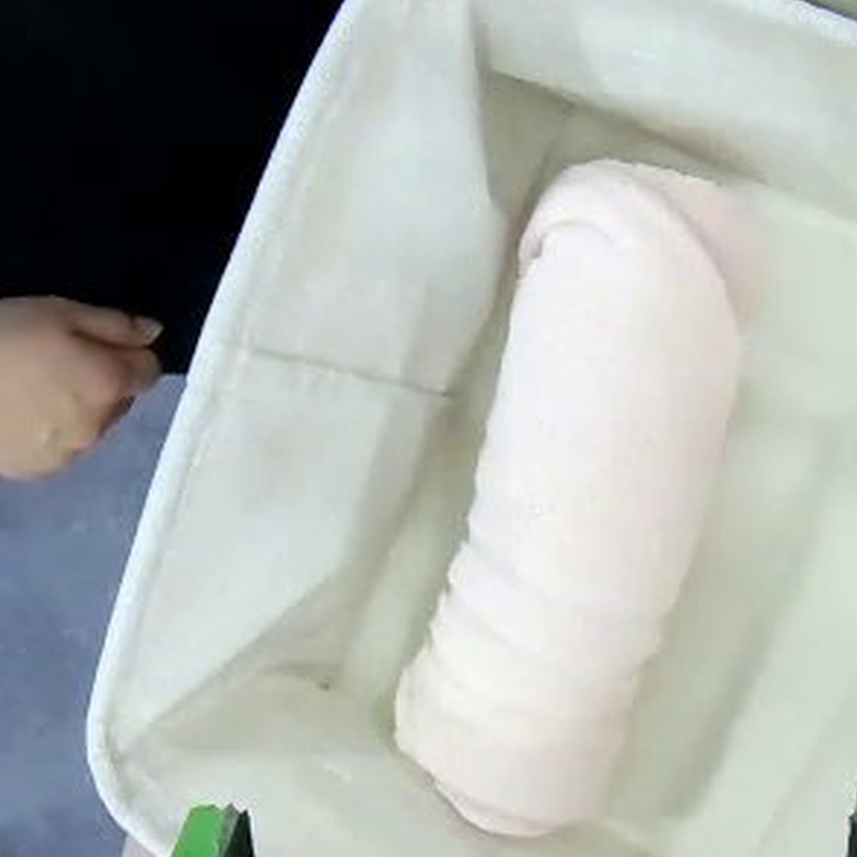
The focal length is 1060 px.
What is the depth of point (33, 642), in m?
1.717
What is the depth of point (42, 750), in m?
1.747
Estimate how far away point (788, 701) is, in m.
0.353
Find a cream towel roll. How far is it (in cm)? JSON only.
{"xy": [619, 368], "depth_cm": 29.8}
